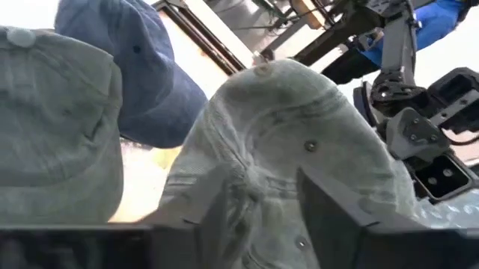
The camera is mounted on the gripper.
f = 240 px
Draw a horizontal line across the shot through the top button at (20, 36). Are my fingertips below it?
yes
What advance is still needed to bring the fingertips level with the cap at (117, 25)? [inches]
7.6 inches
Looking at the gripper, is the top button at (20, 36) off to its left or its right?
left
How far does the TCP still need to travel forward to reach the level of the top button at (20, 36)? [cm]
10.5 centimetres
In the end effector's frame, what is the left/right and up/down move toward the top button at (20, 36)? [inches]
left by 7.2 inches, up by 2.5 inches
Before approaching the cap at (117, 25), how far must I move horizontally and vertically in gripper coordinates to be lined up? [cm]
left by 14.8 centimetres, up by 8.1 centimetres
